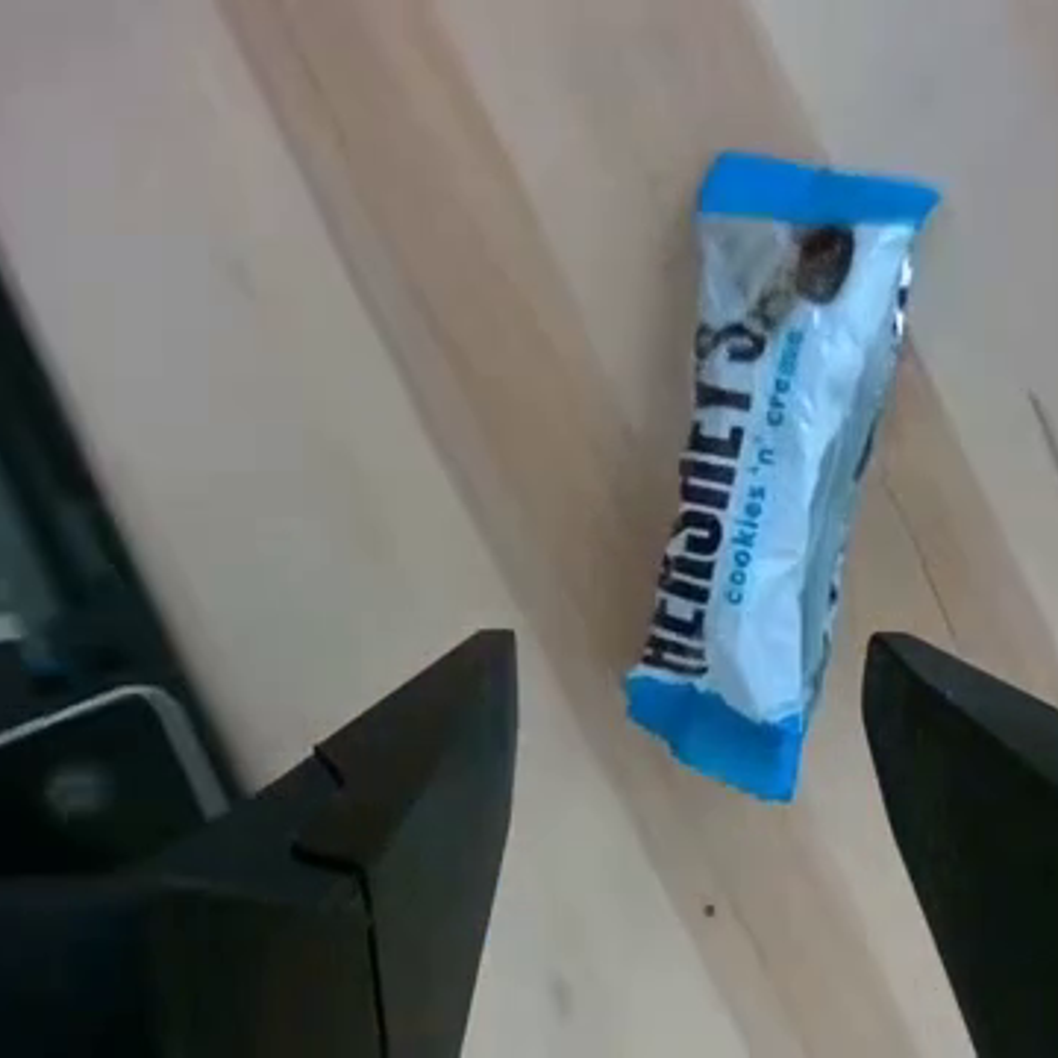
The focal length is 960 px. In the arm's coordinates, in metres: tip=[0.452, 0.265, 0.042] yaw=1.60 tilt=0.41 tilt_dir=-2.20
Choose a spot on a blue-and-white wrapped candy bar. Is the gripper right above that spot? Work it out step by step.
Blue-and-white wrapped candy bar: at (771, 474)
Going straight down, the gripper lands at: (758, 641)
Gap right in the image ≈ 0.002 m
Gap up in the image ≈ 0.023 m
Image right, in the arm's axes = (cos(yaw), sin(yaw)) = (cos(1.60), sin(1.60)) = (-0.029, 1.000)
Image up, in the arm's axes = (-sin(yaw), cos(yaw)) = (-1.000, -0.029)
Move = gap right · image right + gap up · image up = 0.002 · (-0.029, 1.000) + 0.023 · (-1.000, -0.029) = (-0.023, 0.001) m
Target = tip + move = (0.452, 0.265) + (-0.023, 0.001) = (0.429, 0.266) m
Distance to move = √((-0.023)² + 0.001²) = 0.023 m
Lined up (within 0.02 m)? 0.023 ≥ 0.02, so no
